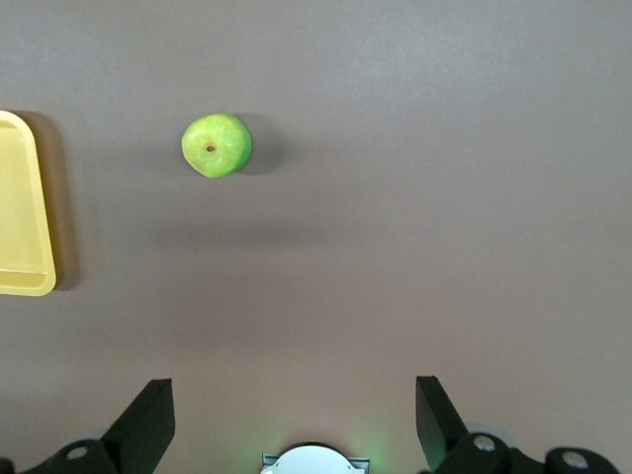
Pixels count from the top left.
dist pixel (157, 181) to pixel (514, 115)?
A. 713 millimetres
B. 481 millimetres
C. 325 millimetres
B. 481 millimetres
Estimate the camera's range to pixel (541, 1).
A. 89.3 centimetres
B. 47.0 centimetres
B. 47.0 centimetres
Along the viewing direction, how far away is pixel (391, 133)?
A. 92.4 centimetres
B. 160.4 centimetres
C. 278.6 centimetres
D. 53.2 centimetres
D. 53.2 centimetres
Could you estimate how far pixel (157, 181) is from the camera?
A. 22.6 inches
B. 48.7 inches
A. 22.6 inches
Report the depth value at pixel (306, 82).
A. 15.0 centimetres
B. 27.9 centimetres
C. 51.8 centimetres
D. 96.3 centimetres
C. 51.8 centimetres
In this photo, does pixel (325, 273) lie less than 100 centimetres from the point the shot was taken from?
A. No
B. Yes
B. Yes
